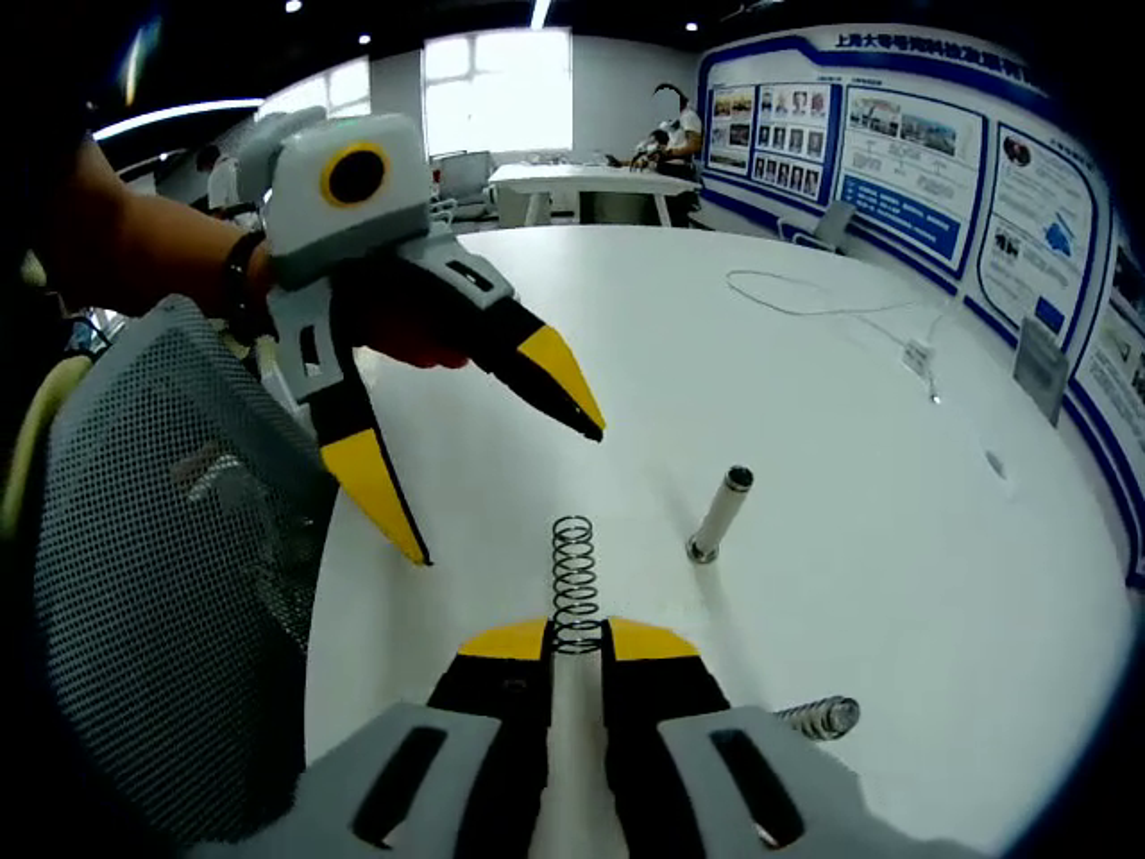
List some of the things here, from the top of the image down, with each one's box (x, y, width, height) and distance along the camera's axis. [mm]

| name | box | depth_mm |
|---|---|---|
| gray mesh chair | [433, 150, 61, 70] | 2521 |
| white table | [488, 165, 212, 60] | 1636 |
| gray mesh chair | [776, 200, 79, 52] | 1813 |
| metal pin | [687, 465, 66, 99] | 167 |

